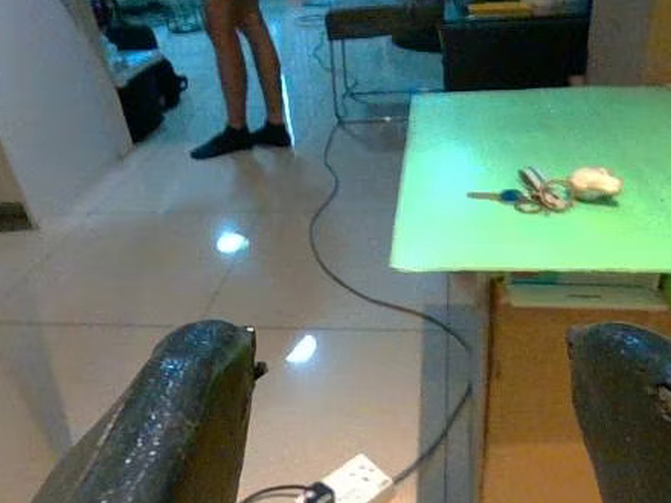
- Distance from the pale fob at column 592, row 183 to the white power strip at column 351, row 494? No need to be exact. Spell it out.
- Sixty-one centimetres.
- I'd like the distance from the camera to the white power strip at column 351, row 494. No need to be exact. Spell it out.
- Ninety centimetres.
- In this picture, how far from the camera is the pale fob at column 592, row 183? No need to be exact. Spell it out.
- Fifty centimetres.
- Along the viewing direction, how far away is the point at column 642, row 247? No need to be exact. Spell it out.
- Forty-four centimetres.
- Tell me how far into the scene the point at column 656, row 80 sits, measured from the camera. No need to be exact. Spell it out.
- Seventy-eight centimetres.
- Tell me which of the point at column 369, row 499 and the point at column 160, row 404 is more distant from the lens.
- The point at column 369, row 499.
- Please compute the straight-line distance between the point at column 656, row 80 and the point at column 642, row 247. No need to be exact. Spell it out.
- Forty-five centimetres.
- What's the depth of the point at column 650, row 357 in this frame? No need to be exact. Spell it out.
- Eight centimetres.
